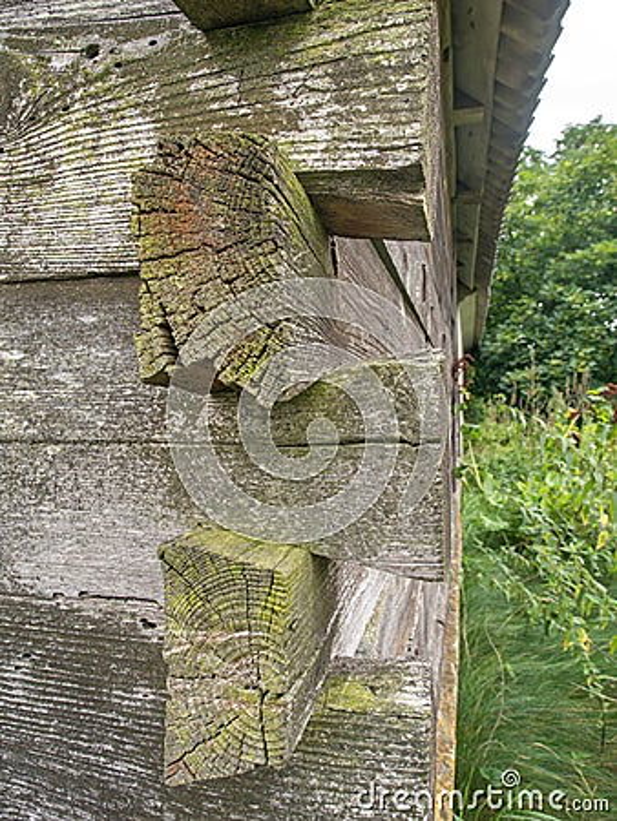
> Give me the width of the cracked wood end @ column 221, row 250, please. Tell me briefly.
5.6 in, roughly.
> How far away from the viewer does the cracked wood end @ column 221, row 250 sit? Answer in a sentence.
It's about 31.6 in away.
